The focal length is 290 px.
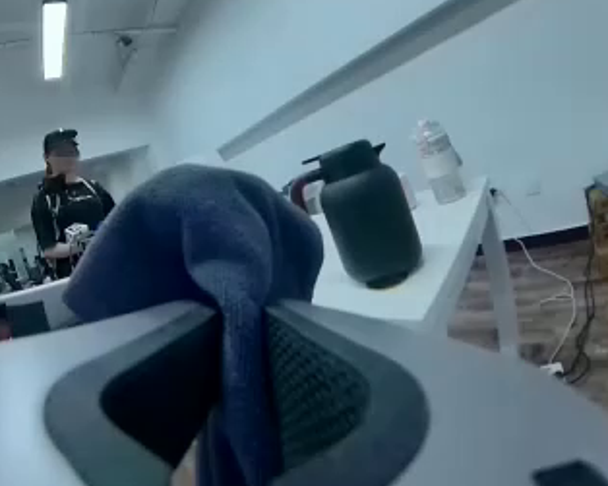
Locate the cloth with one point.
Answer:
[190,235]

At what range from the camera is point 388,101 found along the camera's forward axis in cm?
183.0

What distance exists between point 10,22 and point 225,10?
2345 millimetres

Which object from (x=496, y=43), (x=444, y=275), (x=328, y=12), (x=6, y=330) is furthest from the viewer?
(x=328, y=12)

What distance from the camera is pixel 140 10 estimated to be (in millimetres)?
2225

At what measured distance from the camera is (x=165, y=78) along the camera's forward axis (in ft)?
10.308

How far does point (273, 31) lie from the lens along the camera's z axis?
1914 millimetres

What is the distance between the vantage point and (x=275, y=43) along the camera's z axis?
6.455 feet

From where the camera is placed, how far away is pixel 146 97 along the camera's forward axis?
3694 millimetres

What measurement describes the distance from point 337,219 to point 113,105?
15.028ft

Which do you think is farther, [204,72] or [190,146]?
[190,146]

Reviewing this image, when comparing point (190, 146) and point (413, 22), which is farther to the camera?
point (190, 146)

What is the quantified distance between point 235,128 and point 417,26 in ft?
6.353

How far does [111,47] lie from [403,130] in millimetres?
3572

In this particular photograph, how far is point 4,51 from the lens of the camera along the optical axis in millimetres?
1702

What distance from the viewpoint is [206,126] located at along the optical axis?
3023 millimetres

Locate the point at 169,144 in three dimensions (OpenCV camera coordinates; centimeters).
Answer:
(-193.9, -137.4, 375.3)

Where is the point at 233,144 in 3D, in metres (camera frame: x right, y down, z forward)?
(-0.749, -1.050, 2.962)
